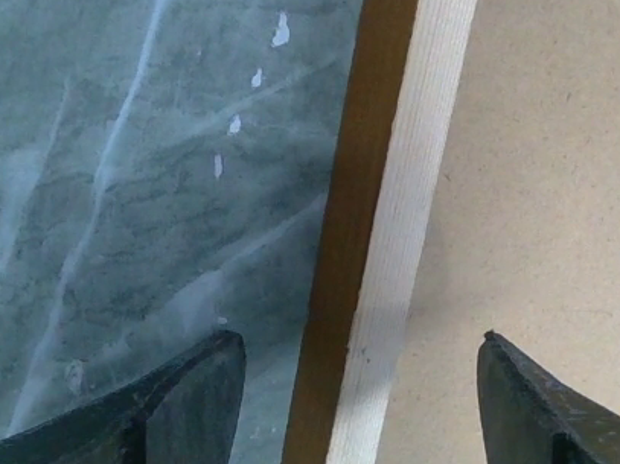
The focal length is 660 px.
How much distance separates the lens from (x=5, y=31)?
0.117 m

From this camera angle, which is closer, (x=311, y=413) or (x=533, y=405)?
(x=533, y=405)

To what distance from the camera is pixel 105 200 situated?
0.433 ft

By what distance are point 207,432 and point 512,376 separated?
0.186 ft

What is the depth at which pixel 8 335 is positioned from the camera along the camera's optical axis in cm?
13.1

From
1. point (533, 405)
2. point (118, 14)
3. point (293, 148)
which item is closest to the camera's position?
point (533, 405)

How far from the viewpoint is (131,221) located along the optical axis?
0.444 ft

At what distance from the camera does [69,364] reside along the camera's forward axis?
5.45 inches

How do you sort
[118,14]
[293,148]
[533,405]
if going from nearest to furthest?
[533,405], [118,14], [293,148]

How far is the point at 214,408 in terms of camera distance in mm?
128

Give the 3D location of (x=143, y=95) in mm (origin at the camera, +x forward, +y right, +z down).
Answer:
(130, -31, -26)

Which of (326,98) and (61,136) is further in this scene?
(326,98)

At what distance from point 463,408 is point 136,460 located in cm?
12.0

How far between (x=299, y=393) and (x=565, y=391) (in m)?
0.079

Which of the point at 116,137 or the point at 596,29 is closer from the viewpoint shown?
the point at 116,137

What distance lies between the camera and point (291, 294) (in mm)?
158

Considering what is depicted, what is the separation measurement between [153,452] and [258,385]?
6.8 centimetres

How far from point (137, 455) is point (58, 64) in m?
0.070

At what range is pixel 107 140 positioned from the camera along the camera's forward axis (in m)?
0.129

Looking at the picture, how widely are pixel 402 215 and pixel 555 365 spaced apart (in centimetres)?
9.3

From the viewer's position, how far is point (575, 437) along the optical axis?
0.264ft

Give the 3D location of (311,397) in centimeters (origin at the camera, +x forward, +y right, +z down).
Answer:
(16.1, 0.1, 4.1)

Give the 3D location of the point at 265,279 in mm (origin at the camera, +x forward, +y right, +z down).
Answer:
(153, -10, 11)
